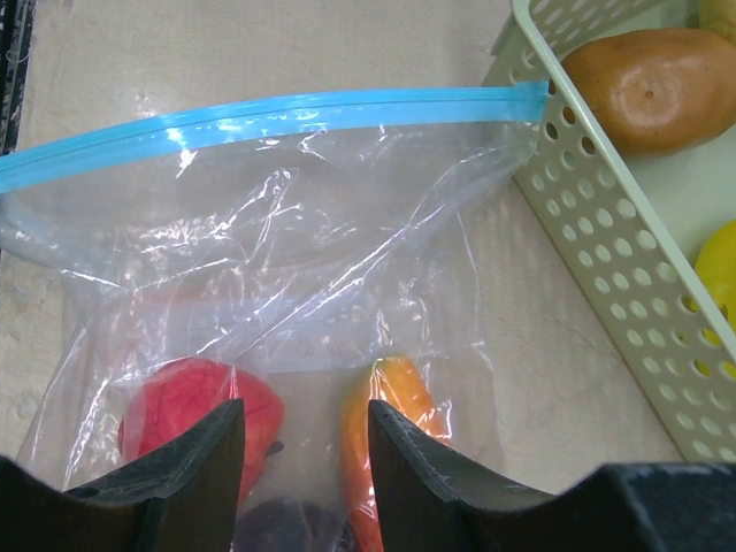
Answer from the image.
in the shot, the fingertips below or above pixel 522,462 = above
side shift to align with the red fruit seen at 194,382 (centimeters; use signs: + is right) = -5
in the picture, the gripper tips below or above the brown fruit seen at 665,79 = below
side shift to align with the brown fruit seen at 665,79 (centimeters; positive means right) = 16
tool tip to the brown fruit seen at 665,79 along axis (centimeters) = 14
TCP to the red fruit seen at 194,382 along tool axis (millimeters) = 41
